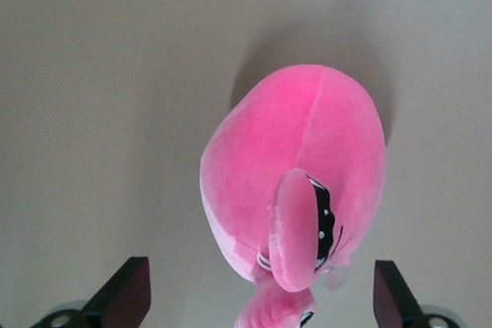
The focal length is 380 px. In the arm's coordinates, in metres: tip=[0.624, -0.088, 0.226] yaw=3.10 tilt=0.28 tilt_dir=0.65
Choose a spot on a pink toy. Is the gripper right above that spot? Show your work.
Pink toy: at (293, 165)
Where the gripper would land: (276, 252)
Gap right in the image ≈ -0.002 m
Gap up in the image ≈ 0.025 m
Image right, in the arm's axes = (cos(yaw), sin(yaw)) = (cos(3.10), sin(3.10)) = (-0.999, 0.042)
Image up, in the arm's axes = (-sin(yaw), cos(yaw)) = (-0.042, -0.999)
Move = gap right × image right + gap up × image up = -0.002 × (-0.999, 0.042) + 0.025 × (-0.042, -0.999) = (0.001, -0.025) m
Goal = tip + move = (0.624, -0.088) + (0.001, -0.025) = (0.625, -0.113) m
Length of the move = √(0.001² + (-0.025)²) = 0.025 m
Lined up (within 0.02 m)? 0.025 ≥ 0.02, so no
